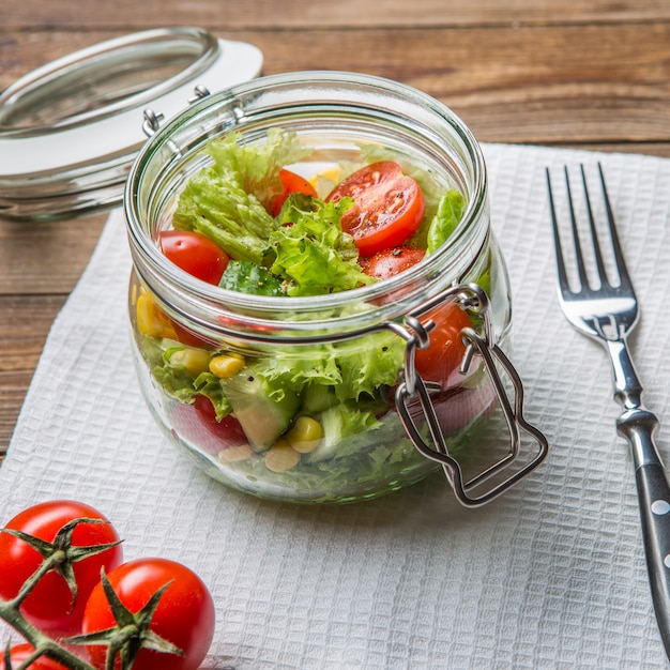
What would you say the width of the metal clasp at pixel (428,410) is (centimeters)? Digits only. 3.4
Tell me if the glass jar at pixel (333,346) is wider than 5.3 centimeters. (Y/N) Y
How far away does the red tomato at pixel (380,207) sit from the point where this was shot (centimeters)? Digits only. 43.3
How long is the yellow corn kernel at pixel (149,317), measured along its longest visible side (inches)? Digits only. 0.5
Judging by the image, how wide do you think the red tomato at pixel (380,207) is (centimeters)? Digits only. 2.9
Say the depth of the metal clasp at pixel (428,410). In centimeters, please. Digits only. 38.8
